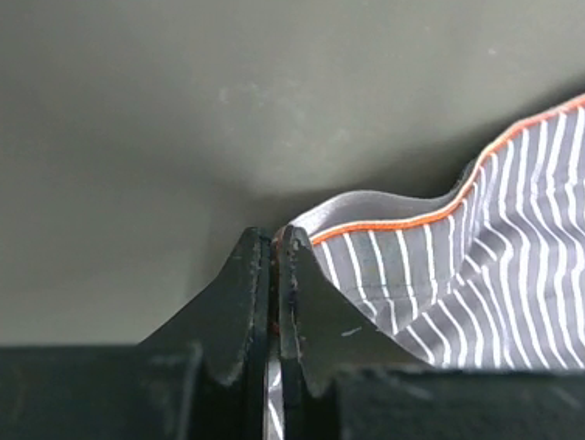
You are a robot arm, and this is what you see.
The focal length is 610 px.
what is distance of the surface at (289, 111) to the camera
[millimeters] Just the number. 153
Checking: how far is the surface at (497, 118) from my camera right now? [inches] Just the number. 7.2
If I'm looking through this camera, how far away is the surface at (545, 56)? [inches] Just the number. 7.2
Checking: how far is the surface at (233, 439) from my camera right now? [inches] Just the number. 2.1
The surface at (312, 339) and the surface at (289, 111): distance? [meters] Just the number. 0.083
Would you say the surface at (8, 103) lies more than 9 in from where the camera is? no
